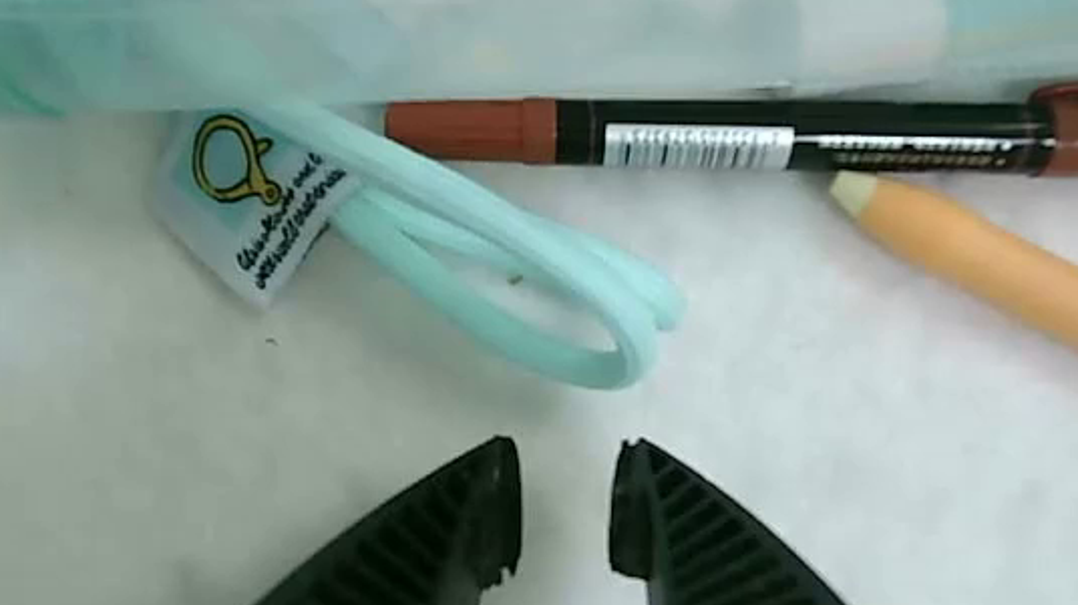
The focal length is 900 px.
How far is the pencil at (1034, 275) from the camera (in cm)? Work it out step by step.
True span ≈ 1.3 cm
Edges: (1014, 315), (1046, 252)
Apparent span = √((1046 - 1014)² + (315 - 252)²) = 71 px
Distance = focal length · true span / apparent span = 900 · 1.3 / 71 = 16.5 cm
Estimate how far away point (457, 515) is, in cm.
12.5
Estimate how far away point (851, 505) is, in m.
0.181
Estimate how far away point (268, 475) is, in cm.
17.6
